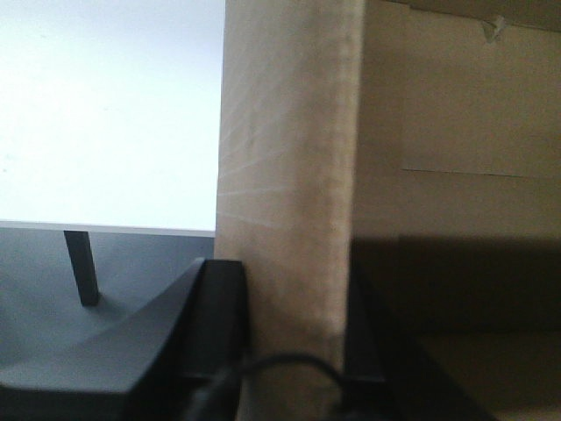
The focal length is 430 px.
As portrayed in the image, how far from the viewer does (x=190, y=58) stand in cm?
58.5

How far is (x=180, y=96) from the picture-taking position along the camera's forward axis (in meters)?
0.554

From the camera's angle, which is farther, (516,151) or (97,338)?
(516,151)

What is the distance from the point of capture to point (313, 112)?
75 millimetres

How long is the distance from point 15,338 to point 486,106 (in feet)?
3.702

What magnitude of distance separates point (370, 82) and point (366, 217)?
0.364ft

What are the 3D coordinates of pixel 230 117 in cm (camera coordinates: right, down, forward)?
(-1.7, -3.1, 18.3)

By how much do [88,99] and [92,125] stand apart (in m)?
0.036

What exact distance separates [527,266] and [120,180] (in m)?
0.409

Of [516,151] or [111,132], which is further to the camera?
[111,132]

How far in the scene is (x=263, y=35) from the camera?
0.375 ft

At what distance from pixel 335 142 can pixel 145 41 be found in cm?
56.9

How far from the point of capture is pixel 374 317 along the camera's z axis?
0.270ft

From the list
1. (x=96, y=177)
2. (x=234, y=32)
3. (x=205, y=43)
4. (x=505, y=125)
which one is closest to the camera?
(x=234, y=32)

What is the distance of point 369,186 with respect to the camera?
1.137 ft

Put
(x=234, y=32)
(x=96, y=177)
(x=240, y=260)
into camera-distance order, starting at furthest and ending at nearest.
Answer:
(x=96, y=177) → (x=234, y=32) → (x=240, y=260)

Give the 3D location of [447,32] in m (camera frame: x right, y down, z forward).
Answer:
(0.143, -0.128, 0.353)

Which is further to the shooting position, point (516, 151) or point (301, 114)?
point (516, 151)

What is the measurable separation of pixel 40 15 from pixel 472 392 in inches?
23.82

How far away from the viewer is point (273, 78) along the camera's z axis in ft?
0.332

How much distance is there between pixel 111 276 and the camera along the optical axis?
1149 millimetres

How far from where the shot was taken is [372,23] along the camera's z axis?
35.7 cm

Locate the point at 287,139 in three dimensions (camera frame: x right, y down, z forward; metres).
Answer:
(0.003, -0.010, 0.087)
